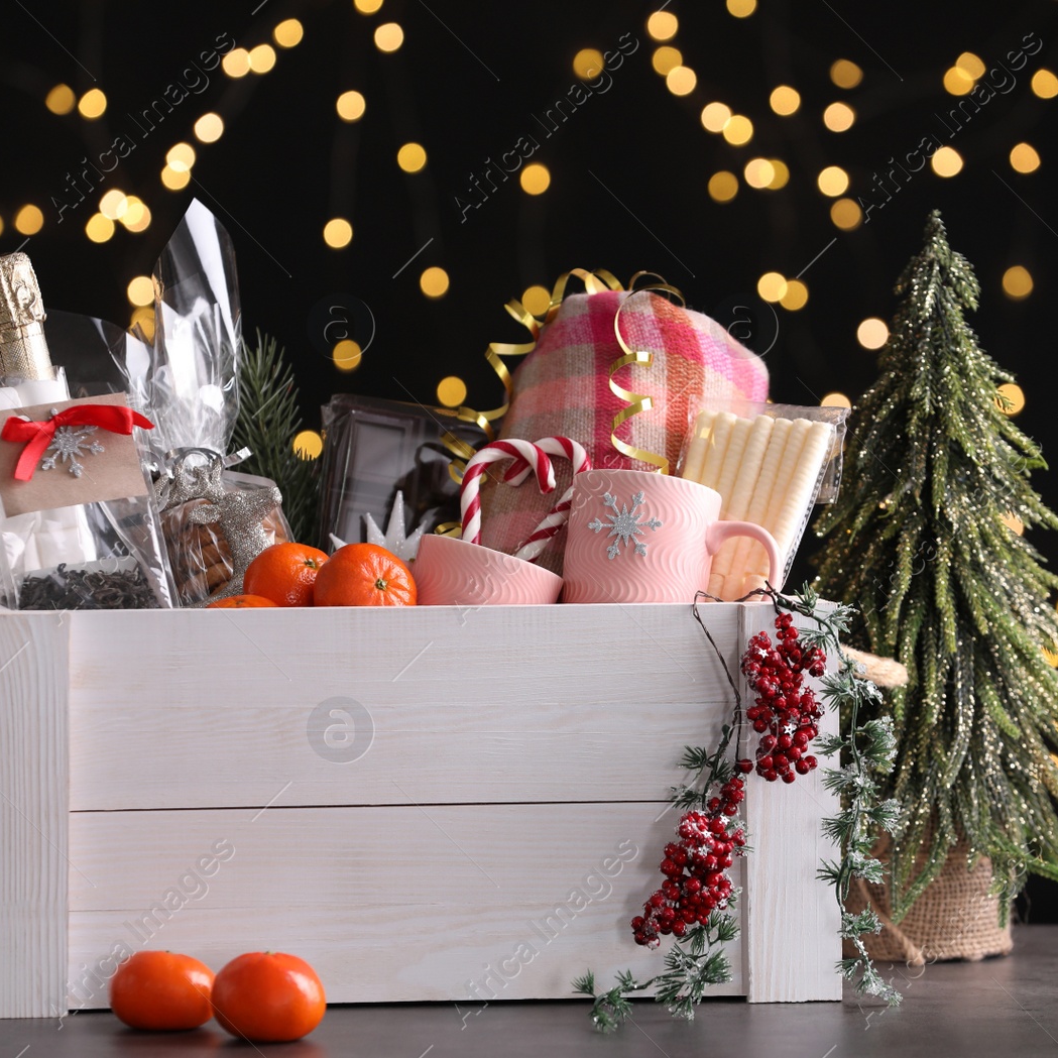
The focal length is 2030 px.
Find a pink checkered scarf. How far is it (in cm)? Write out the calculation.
Pixel: (591, 403)
Edge pixels: (482, 497), (714, 320)
Apparent size = sqrt((714 - 482)**2 + (497 - 320)**2) = 292 px
Actual size ~ 16.8 cm
Distance = focal length * actual size / apparent size = 2030 * 16.8 / 292 = 116.8 cm
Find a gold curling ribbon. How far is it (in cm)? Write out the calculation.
Pixel: (636, 358)
Edge pixels: (633, 458), (641, 273)
Apparent size = sqrt((641 - 633)**2 + (458 - 273)**2) = 185 px
Actual size ~ 10.5 cm
Distance = focal length * actual size / apparent size = 2030 * 10.5 / 185 = 115.2 cm
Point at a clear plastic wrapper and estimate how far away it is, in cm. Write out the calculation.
Pixel: (765, 479)
Edge pixels: (738, 597), (781, 405)
Apparent size = sqrt((781 - 738)**2 + (597 - 405)**2) = 197 px
Actual size ~ 10.6 cm
Distance = focal length * actual size / apparent size = 2030 * 10.6 / 197 = 109.2 cm
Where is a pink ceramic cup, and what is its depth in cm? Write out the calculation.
Pixel: (647, 538)
Edge pixels: (566, 544), (769, 533)
Apparent size = sqrt((769 - 566)**2 + (544 - 533)**2) = 203 px
Actual size ~ 10.4 cm
Distance = focal length * actual size / apparent size = 2030 * 10.4 / 203 = 104.0 cm
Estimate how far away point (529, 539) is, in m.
1.127
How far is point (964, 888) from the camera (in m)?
1.144
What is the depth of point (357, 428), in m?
1.205
